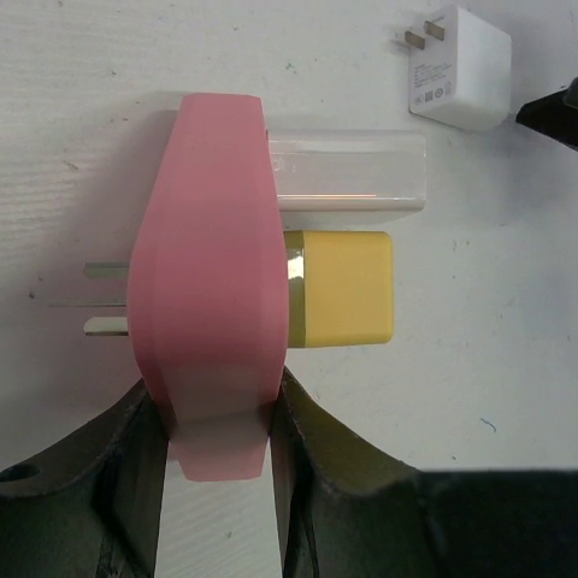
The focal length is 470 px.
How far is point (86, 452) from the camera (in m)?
0.081
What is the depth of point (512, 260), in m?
0.345
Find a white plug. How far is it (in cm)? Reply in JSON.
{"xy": [461, 54], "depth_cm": 25.1}
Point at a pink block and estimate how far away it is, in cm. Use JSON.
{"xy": [207, 276], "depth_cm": 9.3}
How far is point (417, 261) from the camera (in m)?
0.282
